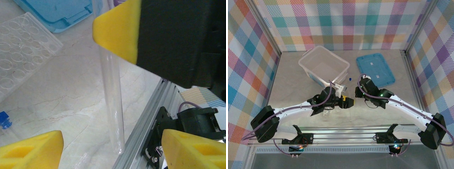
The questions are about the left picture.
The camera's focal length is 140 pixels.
Prompt: Tell me which way, left or right, the TCP should go for the metal rail at (141,133).
Response: Right

Prompt: How far ahead of your fingertips is the metal rail at (141,133), counting only the way the gripper faces? Report lengths in mm.
Response: 195 millimetres

